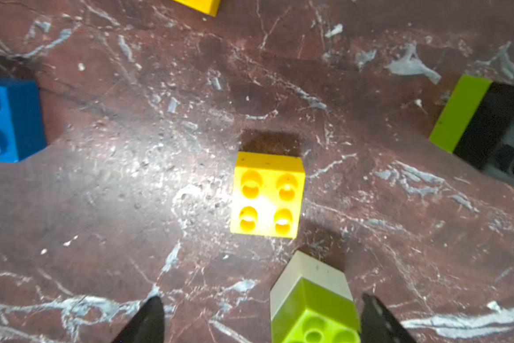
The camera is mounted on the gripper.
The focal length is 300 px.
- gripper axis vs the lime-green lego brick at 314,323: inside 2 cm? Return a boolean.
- False
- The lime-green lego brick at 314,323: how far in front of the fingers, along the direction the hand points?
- 0.9 in from the fingertips.
